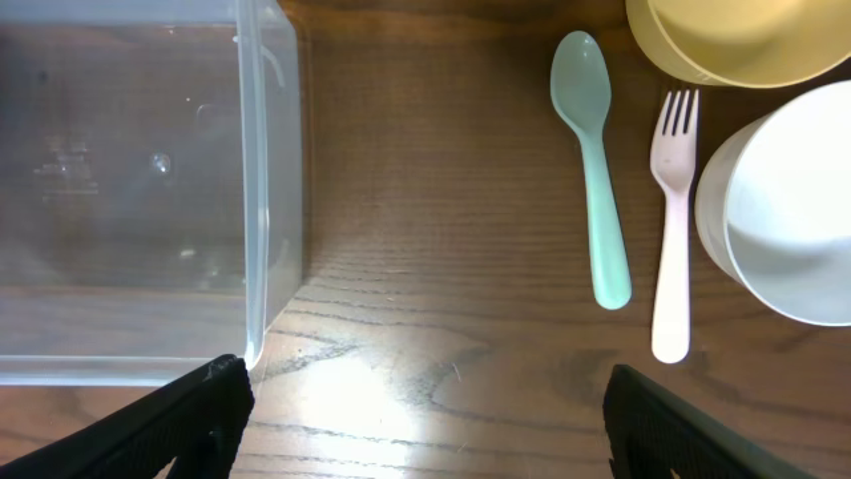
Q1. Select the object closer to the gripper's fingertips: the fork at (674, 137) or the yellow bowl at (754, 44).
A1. fork

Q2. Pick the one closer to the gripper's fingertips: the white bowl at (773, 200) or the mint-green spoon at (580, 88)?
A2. mint-green spoon

